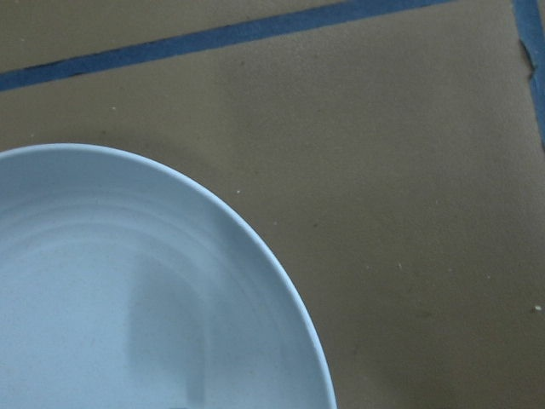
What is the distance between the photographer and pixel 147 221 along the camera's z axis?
0.17 meters

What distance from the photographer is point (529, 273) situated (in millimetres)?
159

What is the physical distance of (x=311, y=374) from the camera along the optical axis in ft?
0.48

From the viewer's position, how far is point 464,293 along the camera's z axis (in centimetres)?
16.1

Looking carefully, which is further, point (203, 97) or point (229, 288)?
point (203, 97)

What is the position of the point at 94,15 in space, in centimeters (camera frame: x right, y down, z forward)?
(-9.0, -9.5, 19.9)

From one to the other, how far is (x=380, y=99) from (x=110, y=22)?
0.455 ft

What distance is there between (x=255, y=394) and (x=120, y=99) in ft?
0.49

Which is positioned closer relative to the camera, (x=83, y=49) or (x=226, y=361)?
(x=226, y=361)

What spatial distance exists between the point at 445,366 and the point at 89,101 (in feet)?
0.66

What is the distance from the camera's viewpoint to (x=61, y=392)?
0.18 metres

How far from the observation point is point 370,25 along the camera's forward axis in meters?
0.18

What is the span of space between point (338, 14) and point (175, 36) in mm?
78

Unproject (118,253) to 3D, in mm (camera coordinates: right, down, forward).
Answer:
(-70, 23, 177)

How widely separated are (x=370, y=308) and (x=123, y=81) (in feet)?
0.51

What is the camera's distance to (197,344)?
0.556 feet

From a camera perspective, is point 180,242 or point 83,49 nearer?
point 180,242

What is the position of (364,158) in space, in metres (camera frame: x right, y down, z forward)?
(0.040, -0.019, 0.173)

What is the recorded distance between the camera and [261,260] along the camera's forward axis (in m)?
0.15

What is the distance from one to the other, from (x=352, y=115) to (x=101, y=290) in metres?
0.14

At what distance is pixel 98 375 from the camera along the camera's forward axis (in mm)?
174
